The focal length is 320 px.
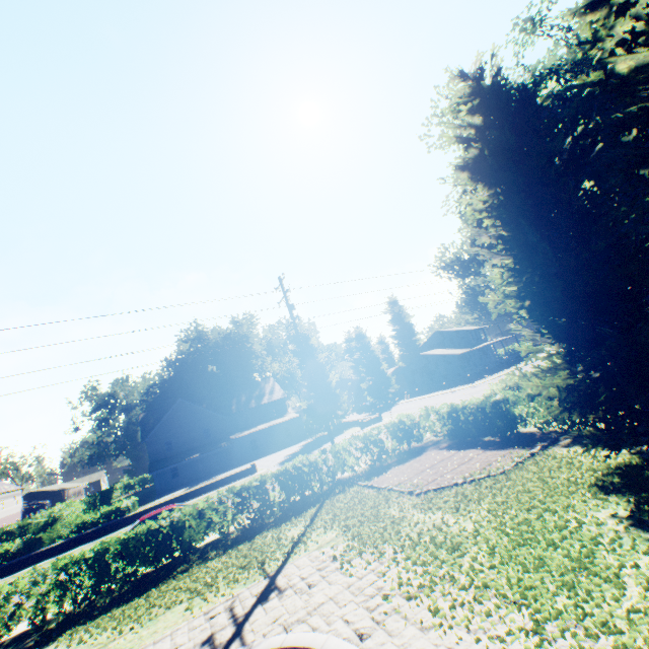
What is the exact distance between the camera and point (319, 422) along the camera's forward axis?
144 ft

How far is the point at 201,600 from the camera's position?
886 cm

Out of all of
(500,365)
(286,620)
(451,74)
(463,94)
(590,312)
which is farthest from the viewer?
(500,365)

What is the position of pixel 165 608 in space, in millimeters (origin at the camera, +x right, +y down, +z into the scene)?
(-4432, 7944, 9062)

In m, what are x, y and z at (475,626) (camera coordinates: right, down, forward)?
(2.31, 4.63, 4.98)

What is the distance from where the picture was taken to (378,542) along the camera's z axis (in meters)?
8.59

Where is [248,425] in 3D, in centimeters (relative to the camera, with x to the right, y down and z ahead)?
(-1150, 1535, 4938)

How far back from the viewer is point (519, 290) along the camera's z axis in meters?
8.54

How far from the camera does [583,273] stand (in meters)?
8.00

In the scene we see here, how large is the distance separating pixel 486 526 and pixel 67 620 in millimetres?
13222

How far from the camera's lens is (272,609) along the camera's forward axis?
727 centimetres

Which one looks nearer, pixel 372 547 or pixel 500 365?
pixel 372 547

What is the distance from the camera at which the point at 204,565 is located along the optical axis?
1129 centimetres

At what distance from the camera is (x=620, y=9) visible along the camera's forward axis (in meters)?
6.98

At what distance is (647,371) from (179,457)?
1815 inches

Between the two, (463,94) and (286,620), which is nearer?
(286,620)

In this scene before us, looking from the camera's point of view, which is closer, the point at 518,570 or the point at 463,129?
the point at 518,570

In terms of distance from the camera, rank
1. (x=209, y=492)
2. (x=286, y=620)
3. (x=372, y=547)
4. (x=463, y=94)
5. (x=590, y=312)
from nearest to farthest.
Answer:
(x=286, y=620)
(x=590, y=312)
(x=372, y=547)
(x=463, y=94)
(x=209, y=492)

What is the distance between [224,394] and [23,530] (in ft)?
102

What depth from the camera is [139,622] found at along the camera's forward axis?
8.83m

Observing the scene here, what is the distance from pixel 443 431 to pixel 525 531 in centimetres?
1173

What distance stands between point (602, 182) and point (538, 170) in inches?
784

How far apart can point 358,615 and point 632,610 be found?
4247 mm
